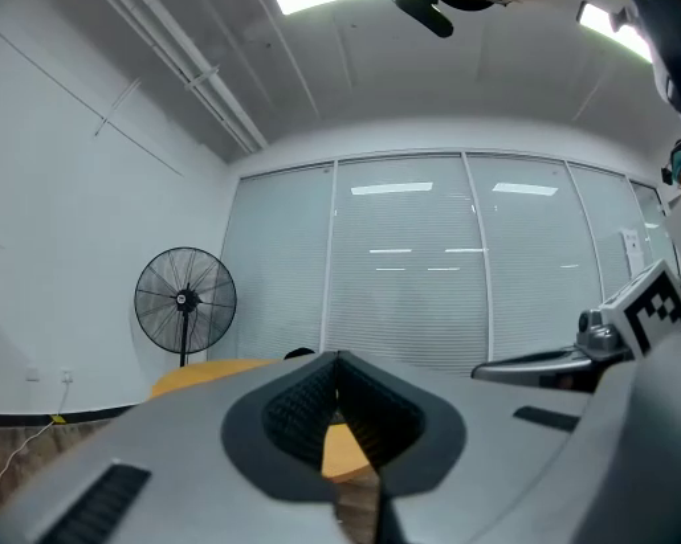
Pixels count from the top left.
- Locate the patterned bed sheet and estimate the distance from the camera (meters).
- This image doesn't seem to have a patterned bed sheet in it.
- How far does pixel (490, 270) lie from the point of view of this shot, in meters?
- Maybe 1.15 meters.
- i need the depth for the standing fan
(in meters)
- 1.22 meters, roughly.
